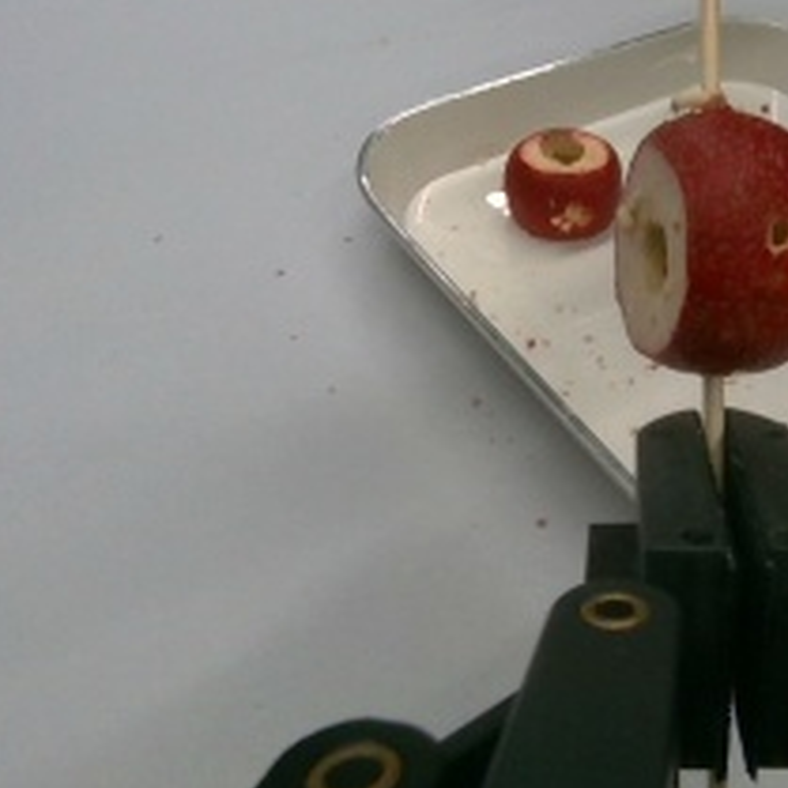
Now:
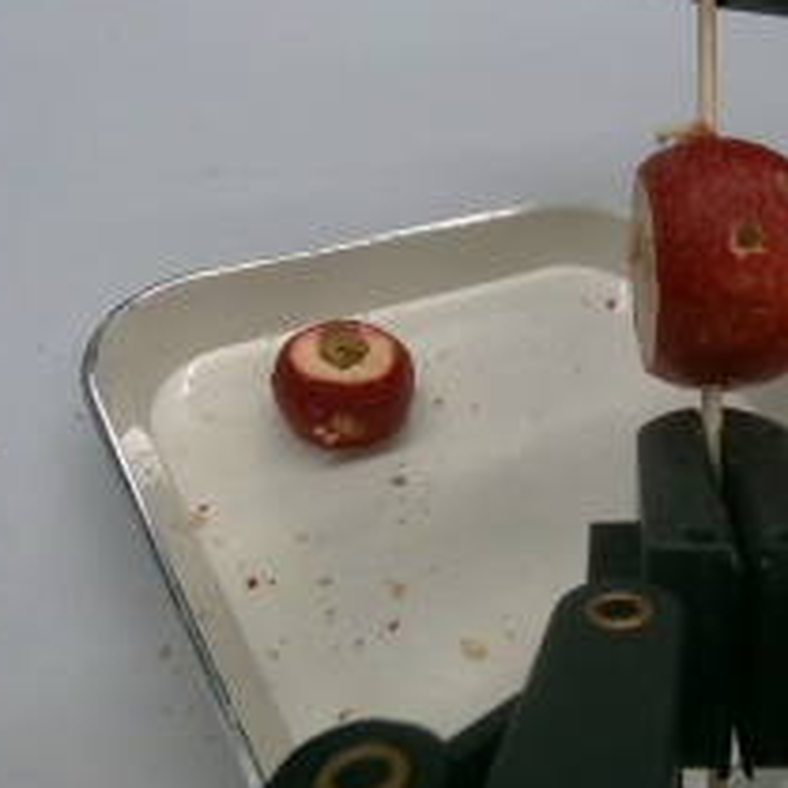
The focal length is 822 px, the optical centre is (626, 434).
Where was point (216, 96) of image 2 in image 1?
out of view
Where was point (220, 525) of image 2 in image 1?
[491, 304]
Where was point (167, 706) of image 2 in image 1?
[491, 437]
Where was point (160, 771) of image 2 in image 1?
[501, 480]
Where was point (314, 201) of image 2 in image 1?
[480, 53]
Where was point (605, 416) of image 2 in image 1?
hidden
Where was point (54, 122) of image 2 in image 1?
[241, 13]
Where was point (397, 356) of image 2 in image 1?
[609, 153]
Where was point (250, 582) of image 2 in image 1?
[530, 343]
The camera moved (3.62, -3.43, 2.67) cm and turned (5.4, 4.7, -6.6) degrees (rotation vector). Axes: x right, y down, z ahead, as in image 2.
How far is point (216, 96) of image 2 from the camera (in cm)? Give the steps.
Same point in image 1: out of view, so can't triangulate
Depth ≈ 26.5 cm
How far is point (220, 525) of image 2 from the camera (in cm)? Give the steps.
Same point in image 1: (491, 304)
Lens distortion: small
Without the rotation = (491, 304) rotated by (-5.4, -4.7, 6.6) degrees = (434, 362)
Disparity in x = 434 - 220 = 214 px
Pixels from centre = 434 - 626 = -192 px
Depth = (focal length · move right - pixels from centre · move ahead) / disparity = (822 · 3.62 - (-192) · 2.67) / 214 = (2975.64 - (-512.64)) / 214 = 3488.28 / 214 = 16.3 cm
